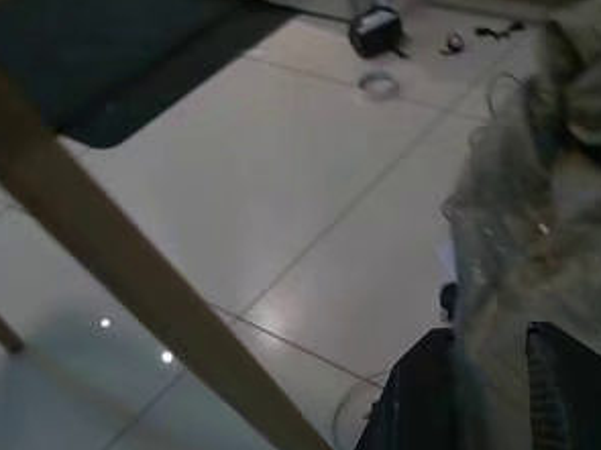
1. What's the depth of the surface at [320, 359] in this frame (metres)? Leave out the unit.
1.111
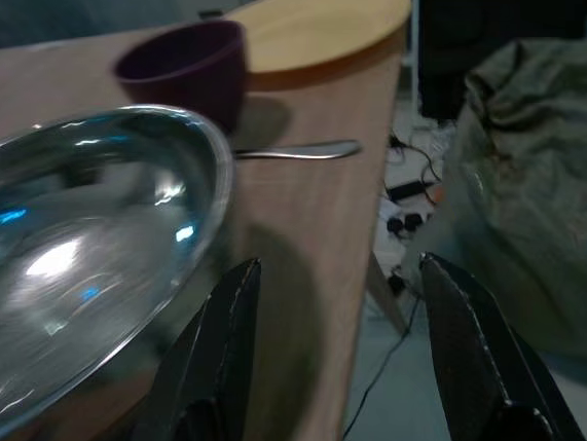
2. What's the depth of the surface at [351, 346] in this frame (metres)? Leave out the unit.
0.175
